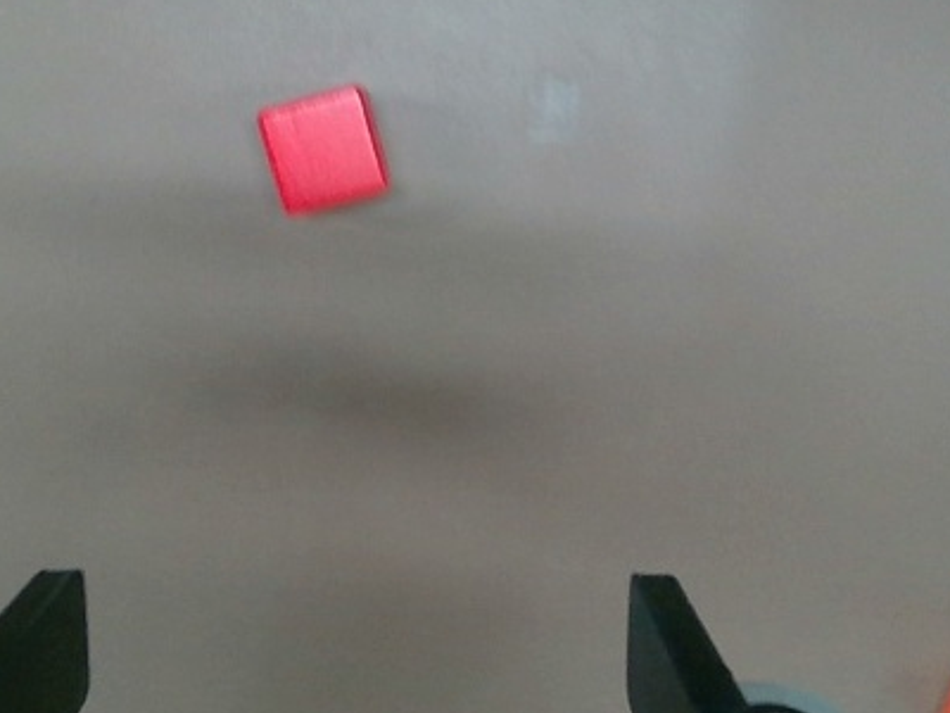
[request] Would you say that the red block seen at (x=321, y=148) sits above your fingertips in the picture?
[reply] Yes.
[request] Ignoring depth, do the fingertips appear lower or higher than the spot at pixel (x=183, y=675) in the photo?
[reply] Higher.
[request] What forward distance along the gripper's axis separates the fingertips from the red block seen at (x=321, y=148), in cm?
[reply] Approximately 26.2 cm.
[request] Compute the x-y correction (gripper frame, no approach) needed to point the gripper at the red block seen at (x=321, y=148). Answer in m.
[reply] 0.034 m left, then 0.084 m up.
